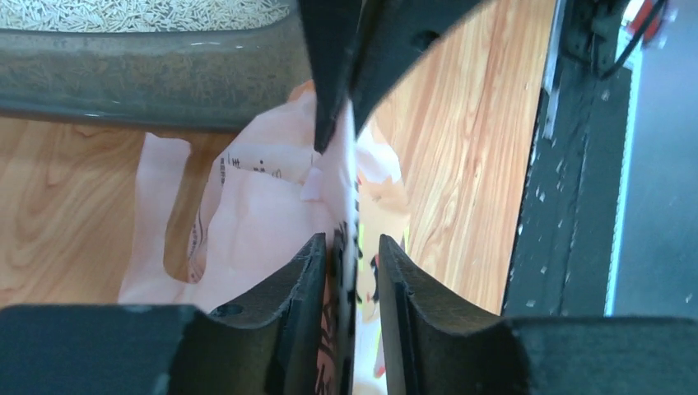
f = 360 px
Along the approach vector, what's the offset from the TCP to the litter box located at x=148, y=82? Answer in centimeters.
approximately 8.5 centimeters
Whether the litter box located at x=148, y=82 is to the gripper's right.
no
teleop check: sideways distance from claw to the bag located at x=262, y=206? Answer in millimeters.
44 millimeters to the left
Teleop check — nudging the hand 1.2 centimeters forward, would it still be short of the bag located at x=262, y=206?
yes
